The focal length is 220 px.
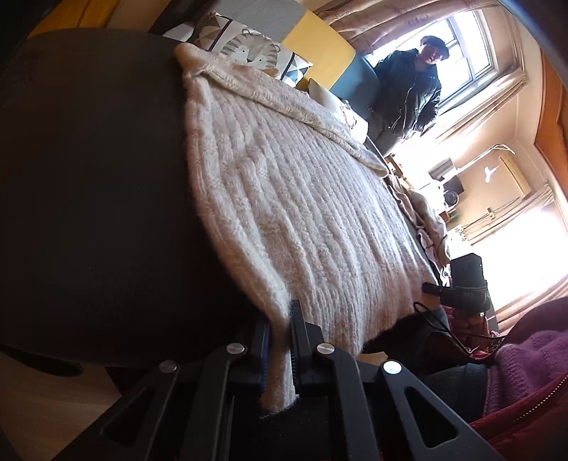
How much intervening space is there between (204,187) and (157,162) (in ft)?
0.146

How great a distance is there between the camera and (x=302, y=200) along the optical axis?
0.613 ft

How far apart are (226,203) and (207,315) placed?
0.220ft

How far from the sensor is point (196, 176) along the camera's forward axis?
128 mm

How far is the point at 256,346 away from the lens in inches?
3.14

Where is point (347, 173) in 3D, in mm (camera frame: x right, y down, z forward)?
(105, -112, 312)

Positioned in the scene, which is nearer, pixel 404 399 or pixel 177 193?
pixel 404 399

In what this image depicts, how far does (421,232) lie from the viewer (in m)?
0.596

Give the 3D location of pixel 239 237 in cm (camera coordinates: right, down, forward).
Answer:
(-2.2, -0.5, 11.9)

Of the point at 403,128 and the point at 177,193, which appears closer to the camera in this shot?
the point at 177,193

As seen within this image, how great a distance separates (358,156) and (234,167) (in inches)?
13.79

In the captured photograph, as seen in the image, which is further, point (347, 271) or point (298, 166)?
point (298, 166)

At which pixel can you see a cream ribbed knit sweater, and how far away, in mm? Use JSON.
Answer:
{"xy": [284, 199], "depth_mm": 173}

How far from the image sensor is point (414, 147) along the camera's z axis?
158.8 centimetres

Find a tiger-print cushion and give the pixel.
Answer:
(249, 50)

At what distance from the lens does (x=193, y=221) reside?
0.424 feet

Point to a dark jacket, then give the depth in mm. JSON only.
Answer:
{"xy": [412, 92], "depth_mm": 926}

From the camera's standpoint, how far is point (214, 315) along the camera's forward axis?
113 millimetres

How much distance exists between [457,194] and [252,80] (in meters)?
3.169

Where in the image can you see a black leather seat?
[89,177]

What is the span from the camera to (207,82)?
0.630 ft
